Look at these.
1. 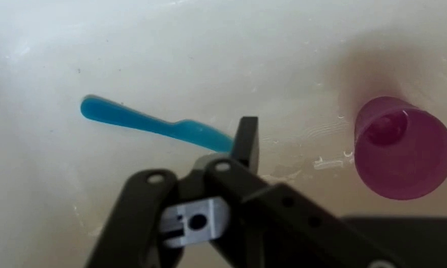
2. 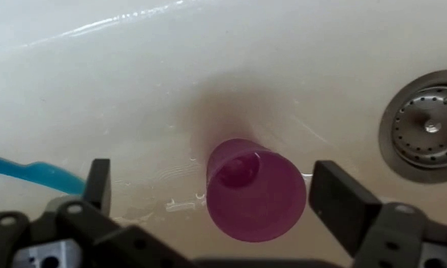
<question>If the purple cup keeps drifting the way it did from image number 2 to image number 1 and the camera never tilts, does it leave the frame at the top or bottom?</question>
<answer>top</answer>
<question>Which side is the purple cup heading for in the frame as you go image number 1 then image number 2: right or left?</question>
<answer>left</answer>
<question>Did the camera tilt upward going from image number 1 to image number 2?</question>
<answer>yes</answer>
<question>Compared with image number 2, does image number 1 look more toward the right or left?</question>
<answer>left</answer>
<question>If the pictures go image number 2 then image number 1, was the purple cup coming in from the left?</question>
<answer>yes</answer>
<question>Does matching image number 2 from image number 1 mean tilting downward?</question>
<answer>no</answer>
